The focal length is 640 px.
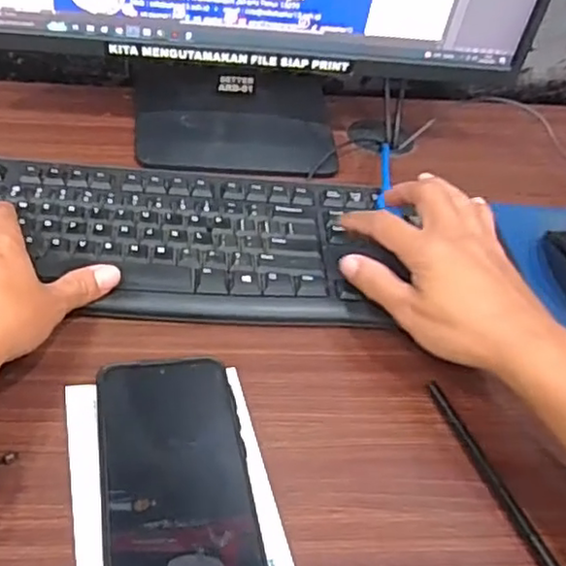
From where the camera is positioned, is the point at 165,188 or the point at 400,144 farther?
the point at 400,144

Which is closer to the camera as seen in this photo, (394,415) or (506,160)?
(394,415)

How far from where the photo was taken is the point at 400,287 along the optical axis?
0.41m

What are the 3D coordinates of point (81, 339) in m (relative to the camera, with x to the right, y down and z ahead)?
(-0.134, 0.037, 0.411)

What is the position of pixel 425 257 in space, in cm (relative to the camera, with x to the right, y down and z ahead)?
(8.7, -1.7, 41.4)

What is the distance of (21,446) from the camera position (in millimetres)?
352

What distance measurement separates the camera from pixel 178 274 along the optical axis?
0.45 meters

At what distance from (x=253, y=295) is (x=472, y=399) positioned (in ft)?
0.51

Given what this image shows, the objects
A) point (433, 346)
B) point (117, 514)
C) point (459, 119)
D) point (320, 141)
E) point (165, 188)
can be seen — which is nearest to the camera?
point (117, 514)

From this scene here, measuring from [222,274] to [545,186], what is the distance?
367mm

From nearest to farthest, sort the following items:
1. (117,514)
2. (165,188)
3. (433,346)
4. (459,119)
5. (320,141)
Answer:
(117,514)
(433,346)
(165,188)
(320,141)
(459,119)

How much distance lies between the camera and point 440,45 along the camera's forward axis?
578mm

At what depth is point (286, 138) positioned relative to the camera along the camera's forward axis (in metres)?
0.61

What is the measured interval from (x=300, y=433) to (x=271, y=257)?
135 millimetres

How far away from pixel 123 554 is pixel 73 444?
0.239ft

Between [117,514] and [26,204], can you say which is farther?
[26,204]

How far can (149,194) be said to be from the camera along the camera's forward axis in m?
0.50

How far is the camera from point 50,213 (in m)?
0.47

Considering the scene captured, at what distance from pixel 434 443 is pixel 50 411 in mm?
232

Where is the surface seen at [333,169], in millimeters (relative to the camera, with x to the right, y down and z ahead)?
(45, -106, 596)

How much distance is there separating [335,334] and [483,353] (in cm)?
10.6

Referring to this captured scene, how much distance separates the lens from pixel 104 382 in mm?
377

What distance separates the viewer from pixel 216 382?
1.279 feet
